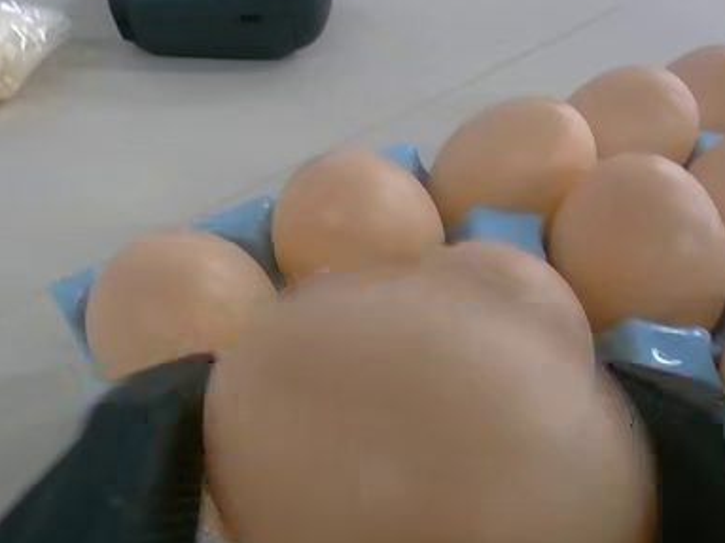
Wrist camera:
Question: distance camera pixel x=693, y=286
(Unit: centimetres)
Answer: 15.4 cm

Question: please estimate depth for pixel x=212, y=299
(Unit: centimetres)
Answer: 14.6 cm

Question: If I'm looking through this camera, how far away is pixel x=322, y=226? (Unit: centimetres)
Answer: 16.4 cm

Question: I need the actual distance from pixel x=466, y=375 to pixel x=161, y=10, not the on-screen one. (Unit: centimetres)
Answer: 29.2 cm

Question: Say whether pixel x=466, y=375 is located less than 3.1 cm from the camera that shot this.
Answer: no

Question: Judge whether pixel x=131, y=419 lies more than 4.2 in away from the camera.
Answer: no

